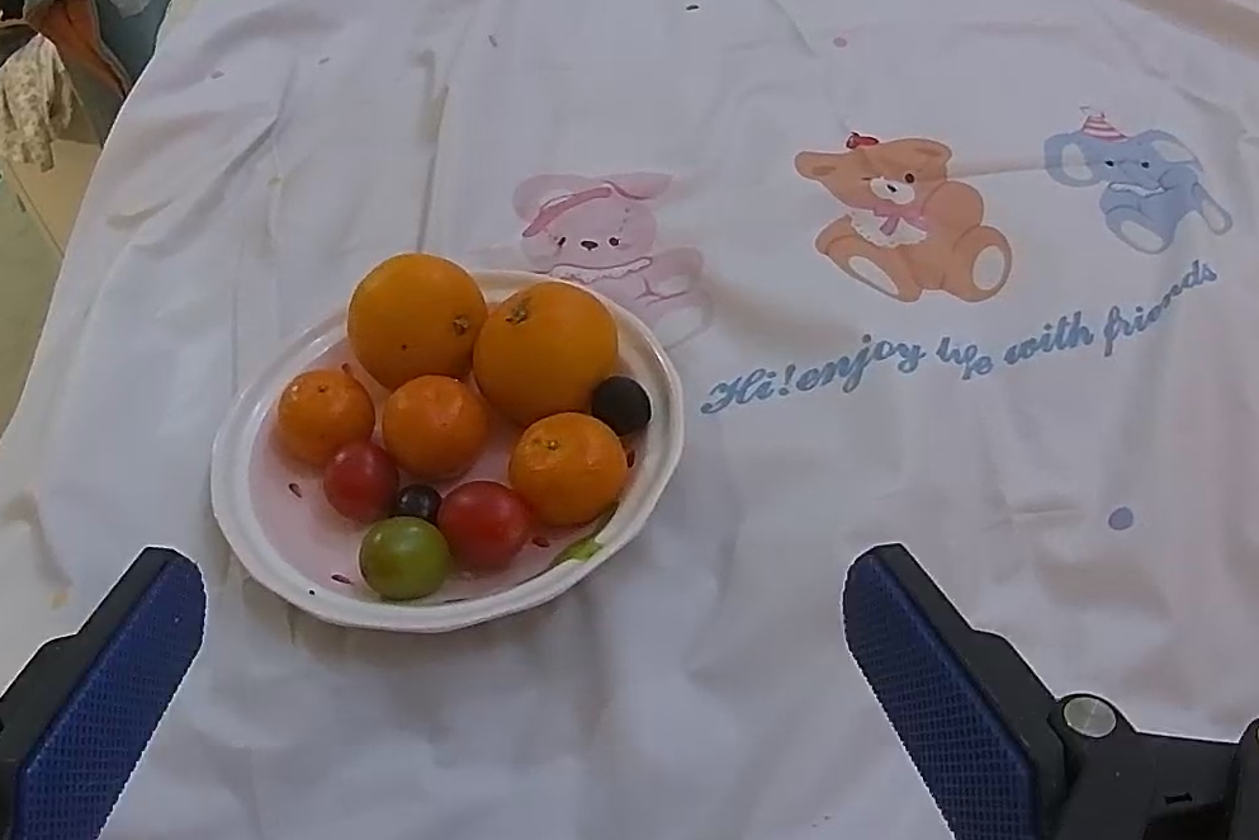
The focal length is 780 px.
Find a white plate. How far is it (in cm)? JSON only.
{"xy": [283, 532], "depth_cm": 30.3}
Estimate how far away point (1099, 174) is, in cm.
35.4
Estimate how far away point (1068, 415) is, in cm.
26.6
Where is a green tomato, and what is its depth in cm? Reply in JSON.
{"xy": [402, 555], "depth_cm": 26.9}
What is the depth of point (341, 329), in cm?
37.9
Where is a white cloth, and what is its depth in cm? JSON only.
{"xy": [628, 830], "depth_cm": 20.3}
